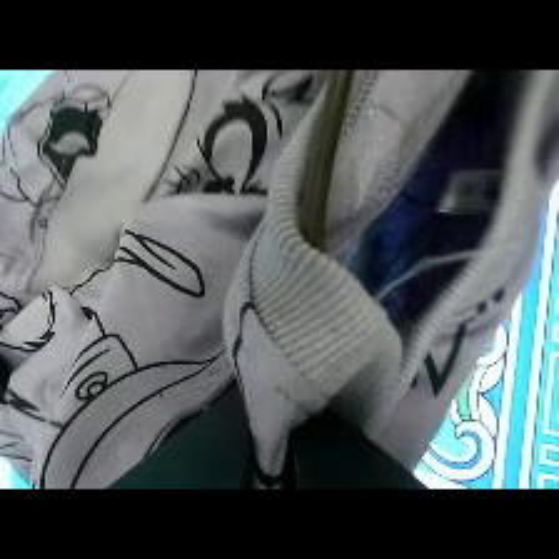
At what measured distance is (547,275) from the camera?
1.138ft

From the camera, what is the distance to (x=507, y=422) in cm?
33.4

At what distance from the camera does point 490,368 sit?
1.118 ft

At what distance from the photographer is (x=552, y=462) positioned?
32.4cm

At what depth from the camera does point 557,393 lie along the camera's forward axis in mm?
333
